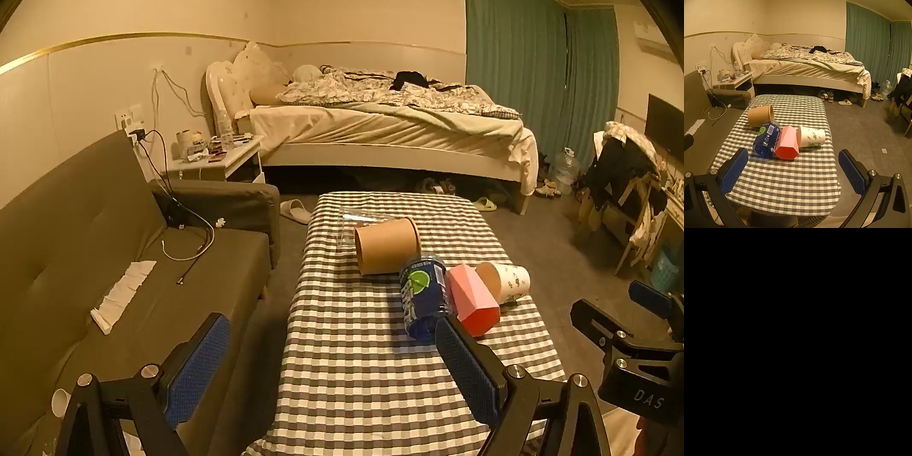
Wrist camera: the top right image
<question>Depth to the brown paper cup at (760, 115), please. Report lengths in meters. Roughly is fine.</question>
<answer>0.37 meters</answer>
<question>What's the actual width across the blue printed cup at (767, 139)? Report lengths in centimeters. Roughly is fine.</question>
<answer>6 centimeters</answer>
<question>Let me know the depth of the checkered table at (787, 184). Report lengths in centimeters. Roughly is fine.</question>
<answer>25 centimeters</answer>
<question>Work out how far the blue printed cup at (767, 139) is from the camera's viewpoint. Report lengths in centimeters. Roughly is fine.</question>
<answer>29 centimeters</answer>
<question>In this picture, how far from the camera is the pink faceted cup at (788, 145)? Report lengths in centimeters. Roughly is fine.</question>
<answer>28 centimeters</answer>
